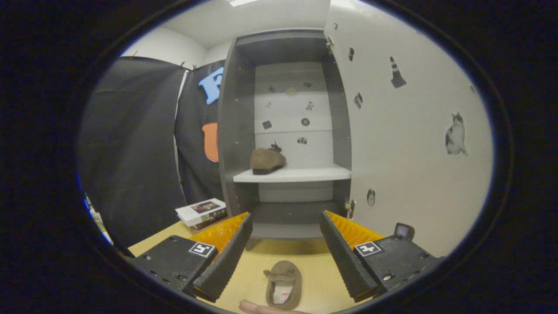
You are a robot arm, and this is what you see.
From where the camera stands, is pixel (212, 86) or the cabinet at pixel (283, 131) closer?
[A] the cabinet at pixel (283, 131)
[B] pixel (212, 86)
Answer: A
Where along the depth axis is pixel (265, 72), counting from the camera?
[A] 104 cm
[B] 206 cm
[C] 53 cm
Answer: C
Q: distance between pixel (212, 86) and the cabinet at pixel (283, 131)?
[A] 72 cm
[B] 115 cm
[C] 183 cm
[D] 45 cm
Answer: A
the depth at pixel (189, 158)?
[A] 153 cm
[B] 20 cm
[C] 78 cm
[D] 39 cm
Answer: C
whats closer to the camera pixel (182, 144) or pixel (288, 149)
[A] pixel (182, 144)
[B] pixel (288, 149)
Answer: B
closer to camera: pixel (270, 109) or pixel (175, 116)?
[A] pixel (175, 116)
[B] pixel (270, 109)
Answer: B
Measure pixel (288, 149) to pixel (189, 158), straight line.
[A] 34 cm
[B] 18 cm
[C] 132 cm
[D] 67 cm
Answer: D
